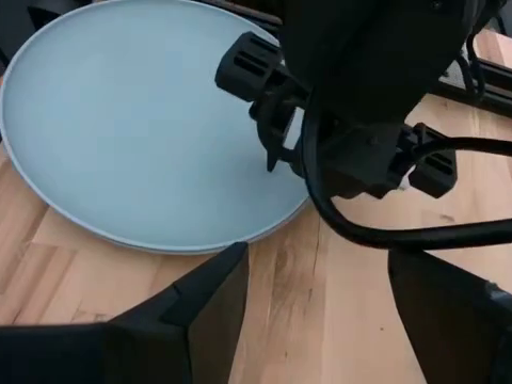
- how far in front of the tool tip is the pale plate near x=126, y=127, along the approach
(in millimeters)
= 203
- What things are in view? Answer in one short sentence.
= There is a round pale blue plate-like object, a wooden surface, black robotic hardware, black cables and dark gripper fingers.
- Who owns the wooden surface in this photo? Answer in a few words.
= Can't tell from the photo.
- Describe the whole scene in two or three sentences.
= A round, pale blue plate-like object rests on a light wooden surface. Black robotic hardware with a thick black cable reaches in over it from the upper right. Two dark gripper fingers show at the bottom edge of the view.
